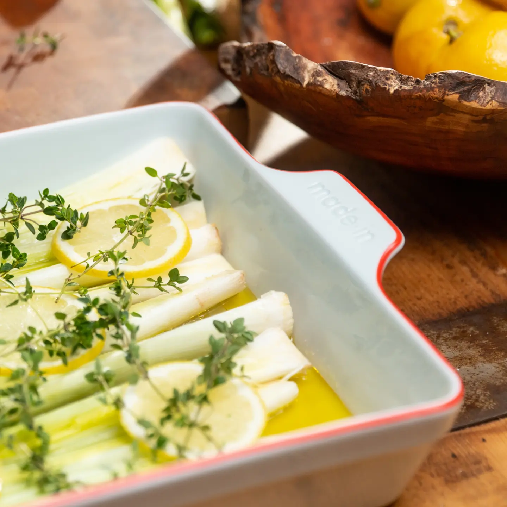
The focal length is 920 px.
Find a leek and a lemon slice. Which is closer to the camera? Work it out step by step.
Leek: at (169, 348), depth ≈ 40.2 cm
Lemon slice: at (219, 415), depth ≈ 35.5 cm
Compare the depths: 35.5 < 40.2
Closer: lemon slice
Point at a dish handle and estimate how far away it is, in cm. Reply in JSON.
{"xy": [341, 218], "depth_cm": 40.9}
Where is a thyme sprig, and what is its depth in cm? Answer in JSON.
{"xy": [186, 398], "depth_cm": 34.6}
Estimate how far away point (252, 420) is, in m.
0.357
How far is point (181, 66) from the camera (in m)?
0.600
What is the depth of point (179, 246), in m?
0.438
